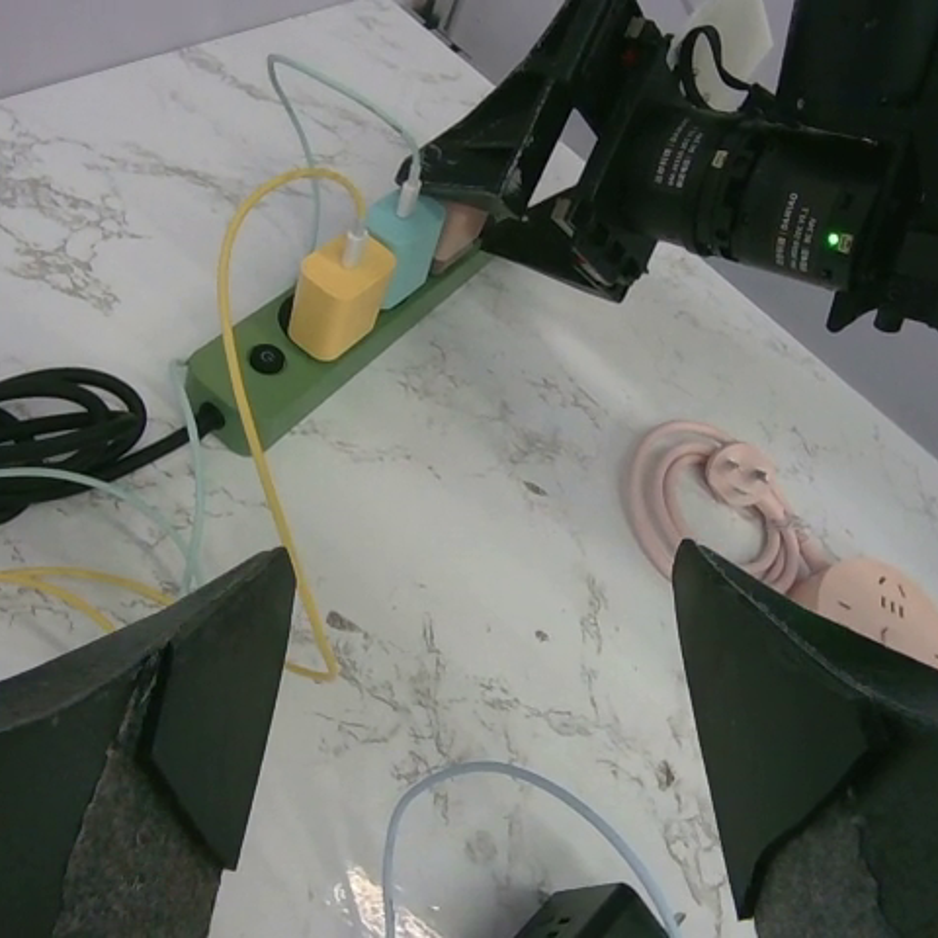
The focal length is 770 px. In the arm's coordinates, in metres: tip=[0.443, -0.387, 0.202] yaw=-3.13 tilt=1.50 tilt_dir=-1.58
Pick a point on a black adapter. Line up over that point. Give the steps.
Black adapter: pixel (598, 909)
Where the gripper would land: (317, 785)
Gap right in the picture: about 0.090 m
Gap up in the picture: about -0.043 m
Picture right, in the arm's axes = (cos(yaw), sin(yaw)) = (cos(-3.13), sin(-3.13)) = (-1.000, -0.012)
Picture up, in the arm's axes = (-sin(yaw), cos(yaw)) = (0.012, -1.000)
Move = gap right * picture right + gap up * picture up = 0.090 * (-1.000, -0.012) + (-0.043) * (0.012, -1.000) = (-0.091, 0.042) m
New position = tip + move = (0.443, -0.387) + (-0.091, 0.042) = (0.352, -0.345) m
Distance to move = sqrt((-0.091)^2 + 0.042^2) = 0.100 m
Lined up to begin with (within 0.02 m)? 0.100 >= 0.02, so no
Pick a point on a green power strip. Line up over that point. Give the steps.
Green power strip: pixel (286, 382)
Where the gripper would land: (317, 785)
Gap right in the picture: about -0.041 m
Gap up in the picture: about 0.160 m
Picture right, in the arm's axes = (cos(yaw), sin(yaw)) = (cos(-3.13), sin(-3.13)) = (-1.000, -0.012)
Picture up, in the arm's axes = (-sin(yaw), cos(yaw)) = (0.012, -1.000)
Move = gap right * picture right + gap up * picture up = -0.041 * (-1.000, -0.012) + 0.160 * (0.012, -1.000) = (0.043, -0.160) m
New position = tip + move = (0.443, -0.387) + (0.043, -0.160) = (0.486, -0.547) m
Distance to move = sqrt(0.043^2 + (-0.160)^2) = 0.166 m
Lined up to begin with (within 0.02 m)? 0.166 >= 0.02, so no
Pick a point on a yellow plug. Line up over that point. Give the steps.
Yellow plug: pixel (346, 274)
Where the gripper would land: (317, 785)
Gap right in the picture: about -0.027 m (measured in the arm's xy plane; from this camera angle, the point appears right of the landing spot)
Gap up in the picture: about 0.185 m
Picture right, in the arm's axes = (cos(yaw), sin(yaw)) = (cos(-3.13), sin(-3.13)) = (-1.000, -0.012)
Picture up, in the arm's axes = (-sin(yaw), cos(yaw)) = (0.012, -1.000)
Move = gap right * picture right + gap up * picture up = -0.027 * (-1.000, -0.012) + 0.185 * (0.012, -1.000) = (0.029, -0.185) m
New position = tip + move = (0.443, -0.387) + (0.029, -0.185) = (0.472, -0.572) m
Distance to move = sqrt(0.029^2 + (-0.185)^2) = 0.187 m
Lined up to begin with (within 0.02 m)? 0.187 >= 0.02, so no
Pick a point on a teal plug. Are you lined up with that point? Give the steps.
Teal plug: pixel (411, 235)
Where the gripper would land: (317, 785)
Gap right in the picture: about -0.001 m
Gap up in the picture: about 0.221 m
Picture right, in the arm's axes = (cos(yaw), sin(yaw)) = (cos(-3.13), sin(-3.13)) = (-1.000, -0.012)
Picture up, in the arm's axes = (-sin(yaw), cos(yaw)) = (0.012, -1.000)
Move = gap right * picture right + gap up * picture up = -0.001 * (-1.000, -0.012) + 0.221 * (0.012, -1.000) = (0.004, -0.221) m
New position = tip + move = (0.443, -0.387) + (0.004, -0.221) = (0.447, -0.608) m
Distance to move = sqrt(0.004^2 + (-0.221)^2) = 0.221 m
Lined up (within 0.02 m)? 0.221 >= 0.02, so no
